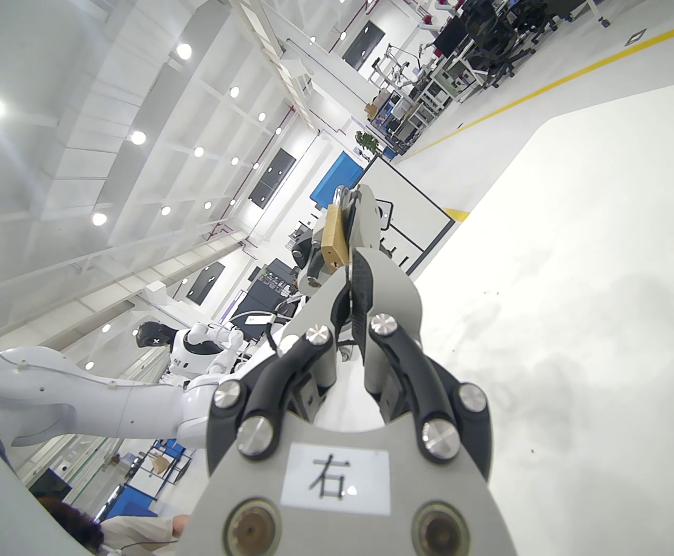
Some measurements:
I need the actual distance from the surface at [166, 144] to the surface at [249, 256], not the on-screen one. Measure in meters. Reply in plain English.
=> The real-world distance between the surface at [166, 144] and the surface at [249, 256] is approximately 3.02 m.
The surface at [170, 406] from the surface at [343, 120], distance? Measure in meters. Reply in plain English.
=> The Euclidean distance from the surface at [170, 406] to the surface at [343, 120] measures 7.02 m.
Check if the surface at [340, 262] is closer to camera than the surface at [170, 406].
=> yes
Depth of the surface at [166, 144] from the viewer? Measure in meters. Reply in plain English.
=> In this image, the depth of the surface at [166, 144] is roughly 3.74 m.
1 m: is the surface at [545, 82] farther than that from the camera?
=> yes
